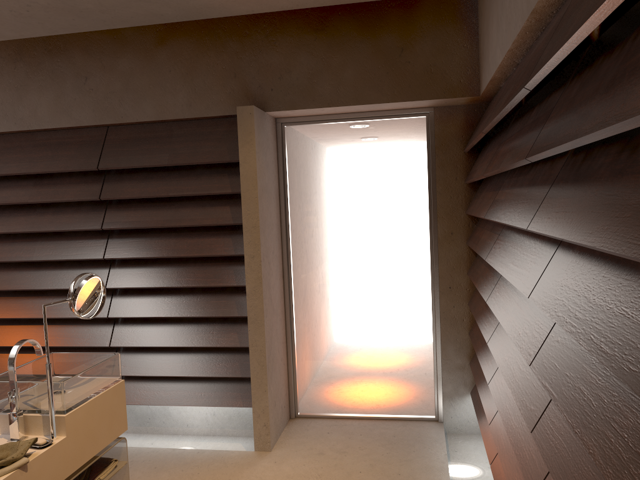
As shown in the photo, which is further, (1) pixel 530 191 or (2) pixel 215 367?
(2) pixel 215 367

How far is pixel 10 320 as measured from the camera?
3772 millimetres

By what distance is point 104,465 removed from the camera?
2406 mm

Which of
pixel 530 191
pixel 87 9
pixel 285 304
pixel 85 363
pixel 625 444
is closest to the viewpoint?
pixel 625 444

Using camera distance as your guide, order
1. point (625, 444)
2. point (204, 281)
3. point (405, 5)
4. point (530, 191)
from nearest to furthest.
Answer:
point (625, 444)
point (530, 191)
point (405, 5)
point (204, 281)

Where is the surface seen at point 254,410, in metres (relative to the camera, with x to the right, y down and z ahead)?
(-0.39, 1.00, 3.24)

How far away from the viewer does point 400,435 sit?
133 inches

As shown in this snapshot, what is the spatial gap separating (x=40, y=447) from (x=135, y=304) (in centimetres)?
162

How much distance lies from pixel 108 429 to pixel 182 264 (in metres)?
1.34

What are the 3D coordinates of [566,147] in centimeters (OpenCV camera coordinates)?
(49, -19, 111)

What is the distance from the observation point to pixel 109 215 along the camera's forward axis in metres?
3.55

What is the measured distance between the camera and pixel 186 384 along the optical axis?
356 cm

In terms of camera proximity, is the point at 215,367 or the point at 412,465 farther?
the point at 215,367

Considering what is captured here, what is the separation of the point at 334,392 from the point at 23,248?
227 cm

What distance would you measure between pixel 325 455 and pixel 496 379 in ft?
3.95

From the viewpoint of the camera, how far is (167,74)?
11.3 feet

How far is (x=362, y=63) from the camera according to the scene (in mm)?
3237

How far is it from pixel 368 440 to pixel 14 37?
3206mm

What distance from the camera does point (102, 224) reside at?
3536 mm

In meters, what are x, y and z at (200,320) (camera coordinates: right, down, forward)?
(-0.76, 0.51, 3.53)

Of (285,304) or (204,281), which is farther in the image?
(285,304)

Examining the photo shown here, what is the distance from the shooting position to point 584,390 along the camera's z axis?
45.0 inches

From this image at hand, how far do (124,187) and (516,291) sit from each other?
2491 millimetres
